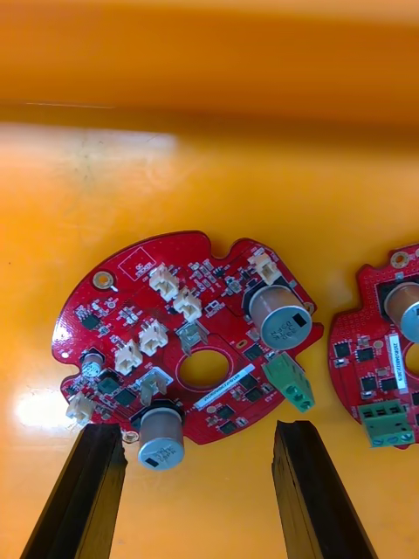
Operator: Tell me the distance between the camera and pixel (x=12, y=187). Tell me briefly.
Robot: Somewhere near 0.110 m.
Operator: Is pixel (x=108, y=417) set back farther from the camera than pixel (x=384, y=507)?
Robot: no
Operator: Where along the depth axis is pixel (x=93, y=213), counting from the camera? Tell me briefly.
Robot: Close to 0.114 m.
